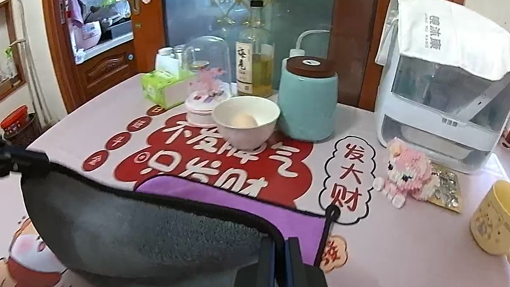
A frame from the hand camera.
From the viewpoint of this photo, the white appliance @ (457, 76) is 32.4 cm away.
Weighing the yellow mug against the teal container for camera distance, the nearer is the yellow mug.
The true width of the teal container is 10.2 cm.
